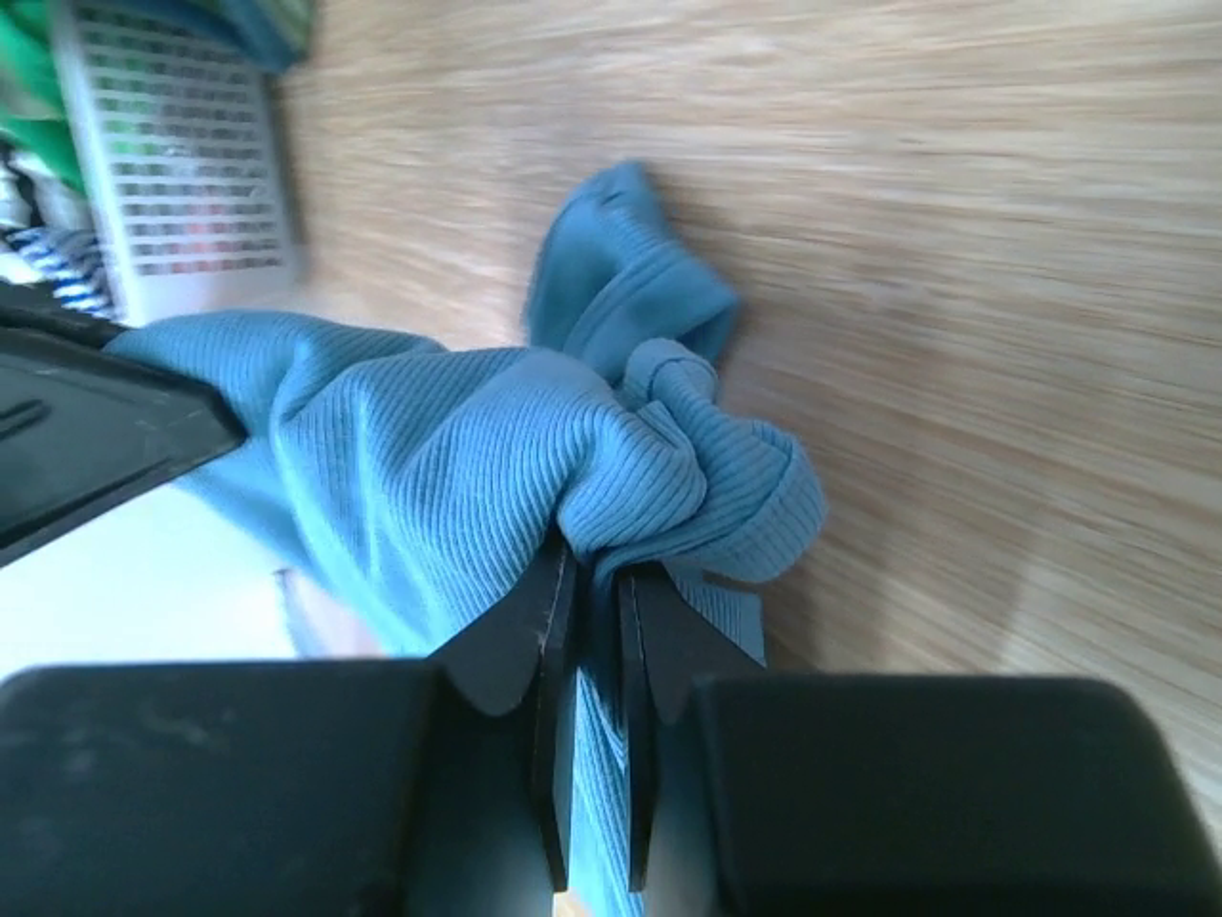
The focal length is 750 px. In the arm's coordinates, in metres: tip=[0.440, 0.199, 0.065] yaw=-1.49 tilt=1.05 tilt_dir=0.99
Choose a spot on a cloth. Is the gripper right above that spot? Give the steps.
Cloth: pixel (440, 480)
Spot straight below the gripper: (599, 548)
Error right in the image ~ -0.002 m
Error up in the image ~ 0.020 m
Image right, in the arm's axes = (cos(yaw), sin(yaw)) = (cos(-1.49), sin(-1.49)) = (0.081, -0.997)
Image up, in the arm's axes = (-sin(yaw), cos(yaw)) = (0.997, 0.081)
Move = error right * image right + error up * image up = -0.002 * (0.081, -0.997) + 0.020 * (0.997, 0.081) = (0.020, 0.004) m
Target = tip + move = (0.440, 0.199) + (0.020, 0.004) = (0.460, 0.203) m
Distance to move = sqrt(0.020**2 + 0.004**2) = 0.02040 m
Lined up (within 0.02 m)? 0.02040 >= 0.02, so no
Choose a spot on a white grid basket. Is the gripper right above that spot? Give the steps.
White grid basket: pixel (182, 161)
Spot straight below the gripper: (599, 548)
Error right in the image ~ -0.387 m
Error up in the image ~ 0.094 m
Image right, in the arm's axes = (cos(yaw), sin(yaw)) = (cos(-1.49), sin(-1.49)) = (0.081, -0.997)
Image up, in the arm's axes = (-sin(yaw), cos(yaw)) = (0.997, 0.081)
Move = error right * image right + error up * image up = -0.387 * (0.081, -0.997) + 0.094 * (0.997, 0.081) = (0.062, 0.393) m
Target = tip + move = (0.440, 0.199) + (0.062, 0.393) = (0.502, 0.592) m
Distance to move = sqrt(0.062**2 + 0.393**2) = 0.398 m
Lined up (within 0.02 m)? 0.398 >= 0.02, so no
